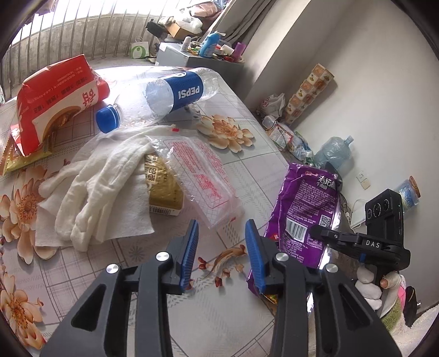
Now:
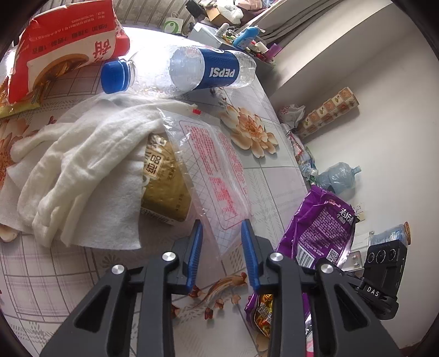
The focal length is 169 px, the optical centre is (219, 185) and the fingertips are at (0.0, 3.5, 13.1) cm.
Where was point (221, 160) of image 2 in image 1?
[201, 161]
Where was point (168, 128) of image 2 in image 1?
[156, 148]
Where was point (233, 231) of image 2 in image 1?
[219, 209]
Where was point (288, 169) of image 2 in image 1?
[267, 156]
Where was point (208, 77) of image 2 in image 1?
[178, 99]
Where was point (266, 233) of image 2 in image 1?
[255, 211]
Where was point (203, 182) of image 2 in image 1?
[188, 178]
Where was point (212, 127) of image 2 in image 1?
[190, 138]
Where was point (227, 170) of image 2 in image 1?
[208, 167]
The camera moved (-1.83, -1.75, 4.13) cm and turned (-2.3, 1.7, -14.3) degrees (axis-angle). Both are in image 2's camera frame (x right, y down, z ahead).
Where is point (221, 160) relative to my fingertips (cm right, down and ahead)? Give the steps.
Same point in image 1: (201, 161)
Lens distortion: small
Without the rotation = (201, 161) rotated by (2.3, -1.7, 14.3) degrees = (203, 150)
Disparity in x = 203 - 221 = -18 px
Pixels from centre = 203 - 219 = -16 px
Depth = (focal length × move right - pixels from centre × move ahead) / disparity = (169 × (-1.83) - (-16) × 4.13) / (-18) = (-309.27 - (-66.08)) / (-18) = -243.19 / (-18) = 13.5 cm
Right of the camera = (x - centre x) × depth / focal length = (221 - 219) × 13.5 / 169 = 0.2 cm
Down from the camera = (y - centre y) × depth / focal length = (160 - 185) × 13.5 / 169 = -2.0 cm
From the fingertips = (right, down, depth) - fingertips = (0.2, -2.0, 13.5) - (0.0, 3.5, 13.1) = (0.2, -5.5, 0.4) cm
Between the fingers? no
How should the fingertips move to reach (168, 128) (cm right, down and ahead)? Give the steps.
Same point in image 1: (156, 148)
Lens distortion: small
Without the rotation = (156, 148) rotated by (2.3, -1.7, 14.3) degrees = (162, 125)
Disparity in x = 162 - 168 = -6 px, too small to triangulate
Depth by eye ≈ 11.3 cm
Right of the camera ≈ -3.7 cm
Down from the camera ≈ -4.1 cm
From the fingertips = (right, down, depth) - fingertips = (-3.7, -4.1, 11.3) - (0.0, 3.5, 13.1) = (-3.7, -7.6, -1.8) cm
Between the fingers? no
